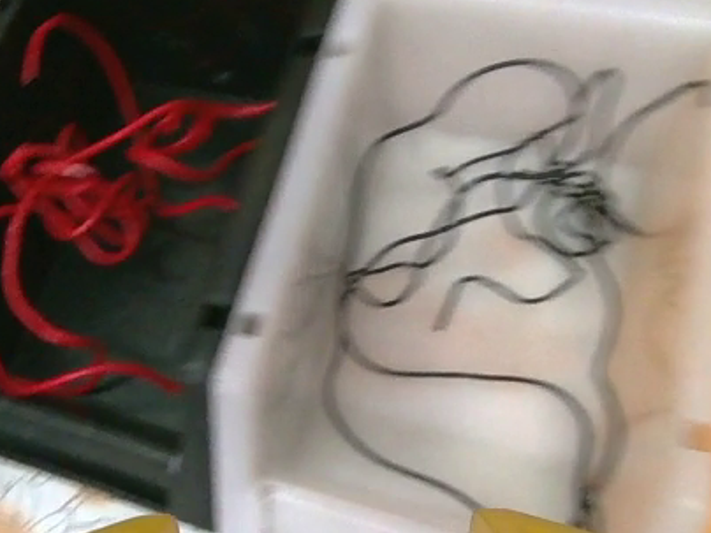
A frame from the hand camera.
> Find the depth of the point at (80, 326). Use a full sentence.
In camera coordinates, the point at (80, 326) has a depth of 10.4 inches.
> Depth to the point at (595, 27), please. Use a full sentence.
From where the picture was taken, the point at (595, 27) is about 8.2 inches away.
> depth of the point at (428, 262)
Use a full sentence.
The range from the camera to the point at (428, 262) is 10.1 inches.
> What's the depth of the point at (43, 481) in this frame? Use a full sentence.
The picture puts the point at (43, 481) at a depth of 9.7 inches.
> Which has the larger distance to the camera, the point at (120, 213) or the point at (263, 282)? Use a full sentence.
Of the two, the point at (120, 213) and the point at (263, 282), the farther is the point at (120, 213).
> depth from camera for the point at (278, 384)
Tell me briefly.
The depth of the point at (278, 384) is 7.5 inches.
